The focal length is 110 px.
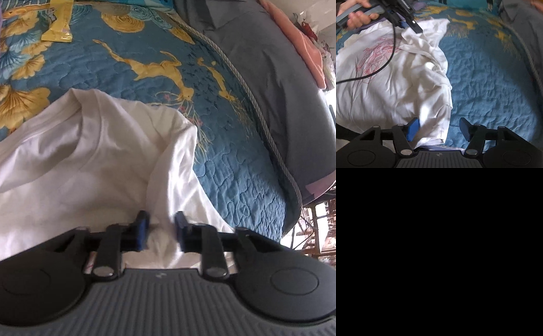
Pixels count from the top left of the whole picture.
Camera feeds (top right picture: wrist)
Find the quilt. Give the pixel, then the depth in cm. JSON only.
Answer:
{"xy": [491, 79], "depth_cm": 21.2}

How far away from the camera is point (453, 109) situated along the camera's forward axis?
17.9 centimetres

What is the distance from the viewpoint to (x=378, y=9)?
17.0cm

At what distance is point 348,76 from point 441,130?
0.274 m

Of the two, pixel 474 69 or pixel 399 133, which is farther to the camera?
pixel 474 69

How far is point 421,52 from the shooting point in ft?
0.725

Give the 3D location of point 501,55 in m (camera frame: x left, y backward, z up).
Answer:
(-0.165, -0.258, 0.080)

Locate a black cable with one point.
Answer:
[366,77]

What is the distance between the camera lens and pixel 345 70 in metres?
0.234

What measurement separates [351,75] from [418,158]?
0.946ft

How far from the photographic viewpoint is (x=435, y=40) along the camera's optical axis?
0.254 meters

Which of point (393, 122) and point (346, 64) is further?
point (346, 64)

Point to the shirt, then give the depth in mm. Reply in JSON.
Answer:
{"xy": [387, 87], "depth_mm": 195}

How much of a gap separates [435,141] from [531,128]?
20.4 centimetres

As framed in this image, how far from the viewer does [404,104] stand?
0.175m

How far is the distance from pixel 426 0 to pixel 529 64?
26.35 inches

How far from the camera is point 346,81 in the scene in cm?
21.2

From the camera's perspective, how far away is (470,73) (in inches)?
8.62

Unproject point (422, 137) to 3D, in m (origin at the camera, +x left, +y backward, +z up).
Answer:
(0.022, -0.130, -0.069)

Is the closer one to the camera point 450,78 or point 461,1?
point 450,78
